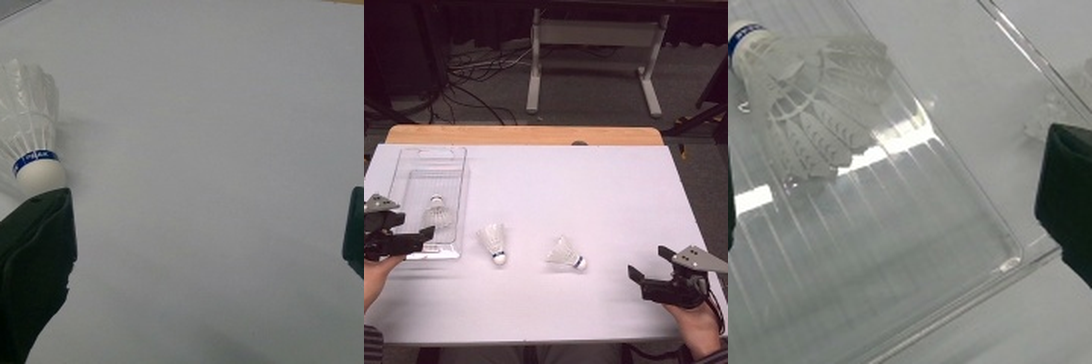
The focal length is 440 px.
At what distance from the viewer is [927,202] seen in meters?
0.199

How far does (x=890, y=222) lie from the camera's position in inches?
7.54

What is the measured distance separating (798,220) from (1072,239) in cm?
11.9

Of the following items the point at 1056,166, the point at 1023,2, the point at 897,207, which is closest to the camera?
the point at 1056,166

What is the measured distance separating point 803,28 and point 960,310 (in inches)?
6.42

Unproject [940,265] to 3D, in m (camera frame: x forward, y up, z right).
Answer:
(0.188, -0.035, 0.012)

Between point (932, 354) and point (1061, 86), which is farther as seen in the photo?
point (1061, 86)

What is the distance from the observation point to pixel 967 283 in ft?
0.615

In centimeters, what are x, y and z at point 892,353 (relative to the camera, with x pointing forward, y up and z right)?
(17.0, -6.6, -0.7)

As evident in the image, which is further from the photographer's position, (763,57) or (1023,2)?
(1023,2)

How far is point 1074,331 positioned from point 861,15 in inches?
7.45

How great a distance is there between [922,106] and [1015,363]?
0.401 ft

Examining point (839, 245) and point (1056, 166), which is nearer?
point (1056, 166)

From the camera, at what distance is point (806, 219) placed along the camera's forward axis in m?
0.184

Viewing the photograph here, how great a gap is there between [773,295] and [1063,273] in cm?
12.4

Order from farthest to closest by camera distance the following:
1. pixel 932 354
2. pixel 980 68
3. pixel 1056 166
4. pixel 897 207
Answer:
pixel 980 68
pixel 897 207
pixel 932 354
pixel 1056 166

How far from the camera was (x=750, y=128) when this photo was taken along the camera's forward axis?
0.197 m

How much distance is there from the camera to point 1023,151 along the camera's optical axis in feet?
0.728

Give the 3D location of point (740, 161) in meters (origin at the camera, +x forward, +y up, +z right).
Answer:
(0.189, 0.009, -0.077)

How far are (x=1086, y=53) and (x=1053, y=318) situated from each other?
15.5 cm

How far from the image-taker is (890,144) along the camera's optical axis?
0.208 metres

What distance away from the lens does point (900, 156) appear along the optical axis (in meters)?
0.207

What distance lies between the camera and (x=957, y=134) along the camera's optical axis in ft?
0.717
